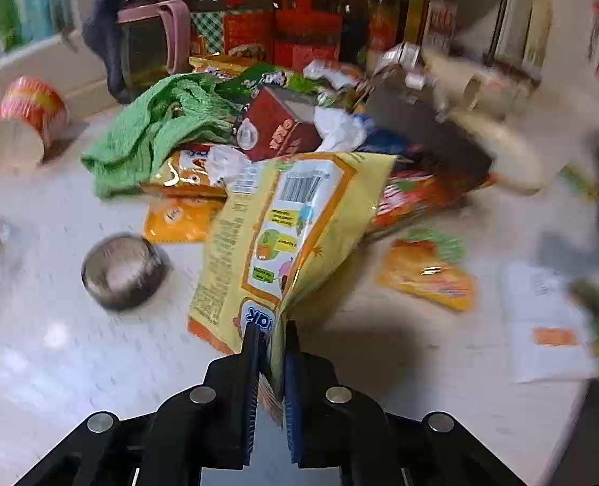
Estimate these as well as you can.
Q: In terms of distance from the camera, does the wrapper at pixel (291, 228) exceed pixel (78, 256)? (Y/N)
A: N
Q: Guess how far the counter at pixel (67, 334) is from the lens.
A: 157 millimetres
Q: What's the camera's distance to pixel (158, 25)?
A: 271 millimetres
Q: How far does the camera sit from pixel (61, 467)?
A: 45 millimetres
Q: If you stretched a string from the counter at pixel (67, 334) straight to the wrapper at pixel (291, 228), how long would it be?
A: 156 millimetres
